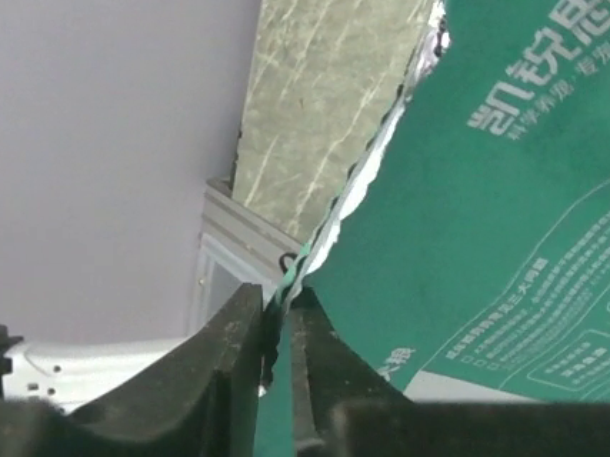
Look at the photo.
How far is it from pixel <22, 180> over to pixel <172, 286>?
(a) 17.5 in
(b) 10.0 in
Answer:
(b)
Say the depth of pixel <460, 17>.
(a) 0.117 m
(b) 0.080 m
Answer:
(a)
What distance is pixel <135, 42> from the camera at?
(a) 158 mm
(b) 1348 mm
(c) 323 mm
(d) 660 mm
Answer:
(d)
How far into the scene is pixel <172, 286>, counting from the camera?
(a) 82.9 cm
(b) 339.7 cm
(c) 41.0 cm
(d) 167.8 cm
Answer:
(a)
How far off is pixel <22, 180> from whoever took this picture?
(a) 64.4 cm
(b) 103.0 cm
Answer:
(a)
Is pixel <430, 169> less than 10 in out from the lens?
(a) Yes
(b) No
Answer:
(a)
